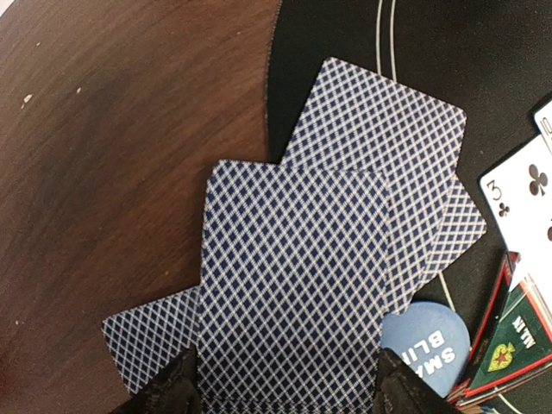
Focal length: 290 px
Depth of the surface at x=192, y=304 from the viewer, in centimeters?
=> I'd estimate 10.0 centimeters.
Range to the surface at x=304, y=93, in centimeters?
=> About 10.8 centimeters from the camera.
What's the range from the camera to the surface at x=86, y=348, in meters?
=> Roughly 0.113 meters.
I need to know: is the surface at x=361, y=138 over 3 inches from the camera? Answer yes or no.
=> Yes
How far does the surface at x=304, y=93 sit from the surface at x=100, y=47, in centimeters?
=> Roughly 12.2 centimeters.
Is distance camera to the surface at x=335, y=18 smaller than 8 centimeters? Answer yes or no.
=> No
